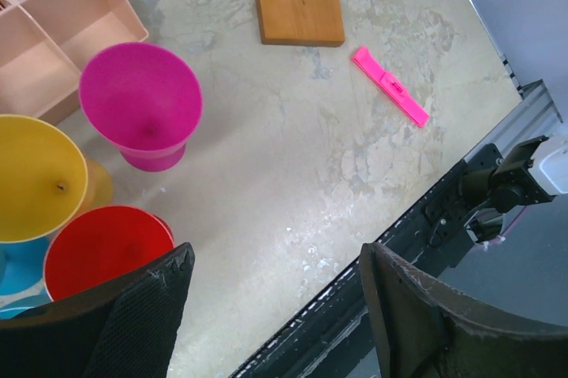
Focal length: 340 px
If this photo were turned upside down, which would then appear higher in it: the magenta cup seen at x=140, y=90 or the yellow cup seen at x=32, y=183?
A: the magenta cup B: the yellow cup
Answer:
B
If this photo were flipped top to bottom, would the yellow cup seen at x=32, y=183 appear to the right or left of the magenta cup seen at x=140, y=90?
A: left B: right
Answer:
A
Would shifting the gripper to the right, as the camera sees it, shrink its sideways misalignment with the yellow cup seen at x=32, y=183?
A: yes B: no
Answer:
B
